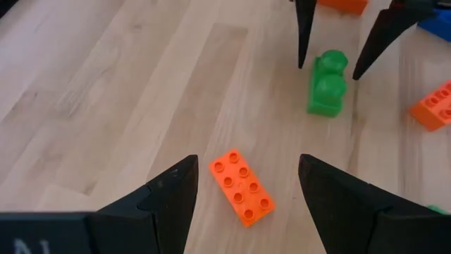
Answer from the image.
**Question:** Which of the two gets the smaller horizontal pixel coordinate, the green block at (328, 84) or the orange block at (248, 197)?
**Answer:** the orange block

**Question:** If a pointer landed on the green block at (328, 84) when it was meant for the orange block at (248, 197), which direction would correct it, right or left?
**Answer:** left

